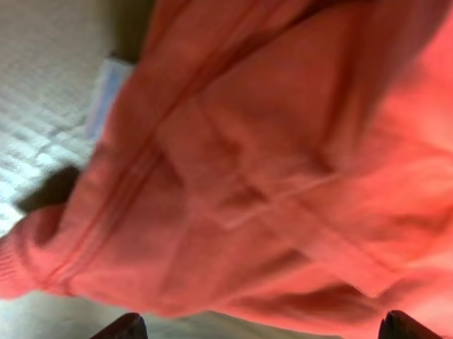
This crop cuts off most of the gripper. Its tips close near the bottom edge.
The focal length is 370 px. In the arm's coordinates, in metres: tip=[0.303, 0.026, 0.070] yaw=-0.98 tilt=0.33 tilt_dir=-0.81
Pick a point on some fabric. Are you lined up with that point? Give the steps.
Fabric: pixel (359, 164)
Spot straight below the gripper: (206, 215)
Offset right in the picture ≈ 0.070 m
Offset up in the picture ≈ 0.017 m
Picture right, in the arm's axes = (cos(yaw), sin(yaw)) = (cos(-0.98), sin(-0.98)) = (0.557, -0.830)
Picture up, in the arm's axes = (-sin(yaw), cos(yaw)) = (0.830, 0.557)
Move = offset right × picture right + offset up × picture up = 0.070 × (0.557, -0.830) + 0.017 × (0.830, 0.557) = (0.053, -0.049) m
Goal = tip + move = (0.303, 0.026) + (0.053, -0.049) = (0.356, -0.023) m
Length of the move = √(0.053² + (-0.049)²) = 0.072 m
Lined up (within 0.02 m)? 0.072 ≥ 0.02, so no
